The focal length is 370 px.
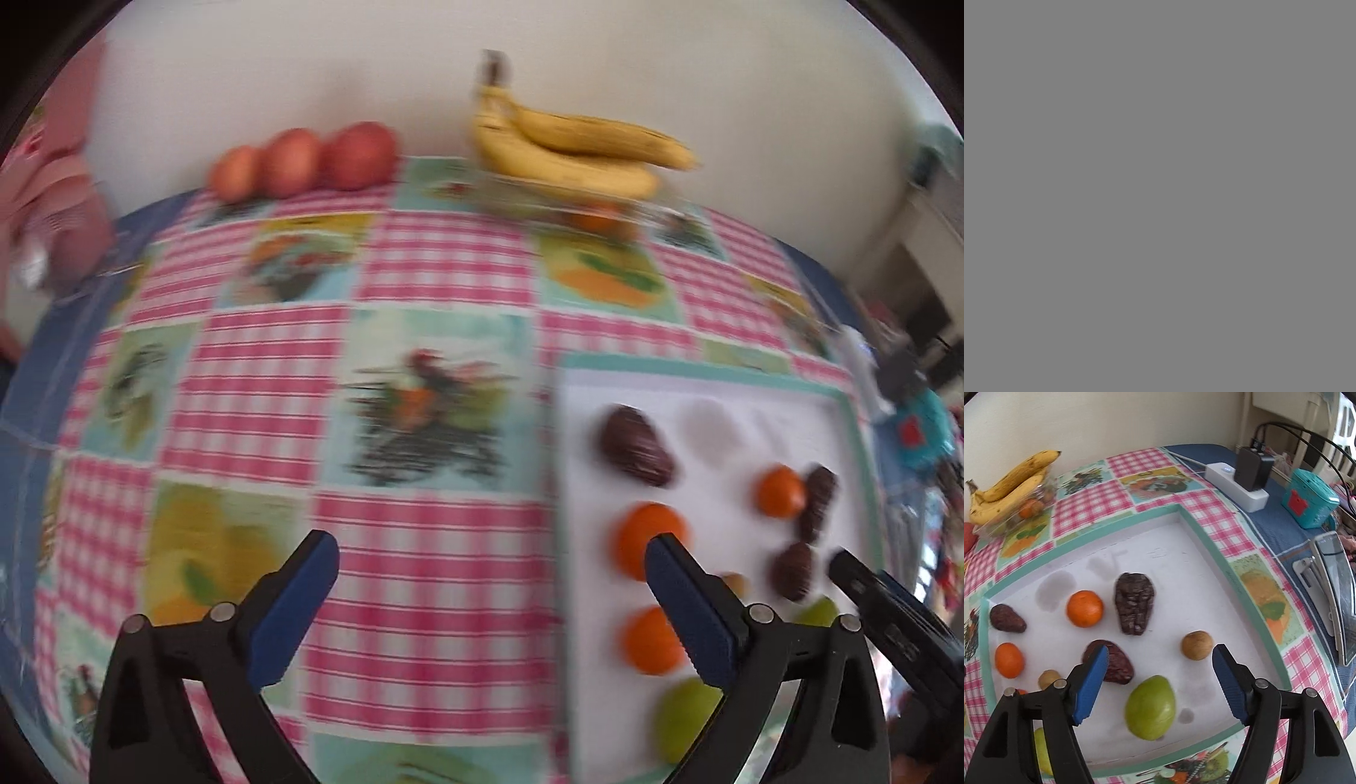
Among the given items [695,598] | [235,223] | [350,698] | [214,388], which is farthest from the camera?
[235,223]

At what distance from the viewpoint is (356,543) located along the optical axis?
17.0cm

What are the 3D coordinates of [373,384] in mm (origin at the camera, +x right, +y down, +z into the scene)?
(-66, -24, 208)

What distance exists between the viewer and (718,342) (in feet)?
0.801

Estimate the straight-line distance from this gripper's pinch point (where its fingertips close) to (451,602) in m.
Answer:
0.062

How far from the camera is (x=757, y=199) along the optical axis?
0.340m

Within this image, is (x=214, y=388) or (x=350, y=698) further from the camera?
(x=214, y=388)

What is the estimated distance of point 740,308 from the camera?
0.269m

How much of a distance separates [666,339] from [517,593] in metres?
0.195

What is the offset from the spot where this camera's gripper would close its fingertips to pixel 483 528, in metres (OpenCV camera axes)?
(-0.002, 0.017, 0.050)

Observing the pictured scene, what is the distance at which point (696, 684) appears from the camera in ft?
0.417

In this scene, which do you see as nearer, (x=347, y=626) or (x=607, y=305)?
(x=347, y=626)

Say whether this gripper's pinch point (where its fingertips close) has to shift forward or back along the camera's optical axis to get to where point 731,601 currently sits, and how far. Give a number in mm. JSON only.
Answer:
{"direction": "back", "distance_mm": 65}

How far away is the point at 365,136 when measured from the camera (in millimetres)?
255

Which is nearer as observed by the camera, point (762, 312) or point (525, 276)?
point (525, 276)

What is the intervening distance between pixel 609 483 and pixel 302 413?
17.9cm

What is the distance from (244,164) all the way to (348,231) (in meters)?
0.184

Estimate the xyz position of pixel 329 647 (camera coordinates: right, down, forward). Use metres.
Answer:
(-0.078, 0.108, 0.145)

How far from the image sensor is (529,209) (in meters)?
0.259

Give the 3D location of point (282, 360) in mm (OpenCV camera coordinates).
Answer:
(-131, -41, 208)

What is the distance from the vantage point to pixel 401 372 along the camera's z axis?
0.213 m

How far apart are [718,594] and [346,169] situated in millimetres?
389

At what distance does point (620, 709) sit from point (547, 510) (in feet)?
0.388

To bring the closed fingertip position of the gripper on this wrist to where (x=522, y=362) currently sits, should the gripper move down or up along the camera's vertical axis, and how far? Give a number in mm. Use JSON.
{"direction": "up", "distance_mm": 72}

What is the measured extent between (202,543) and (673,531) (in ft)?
0.814

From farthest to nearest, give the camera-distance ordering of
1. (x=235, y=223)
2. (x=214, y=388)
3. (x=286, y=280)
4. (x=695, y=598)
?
(x=235, y=223) → (x=286, y=280) → (x=214, y=388) → (x=695, y=598)

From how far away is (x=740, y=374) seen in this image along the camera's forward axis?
208 millimetres
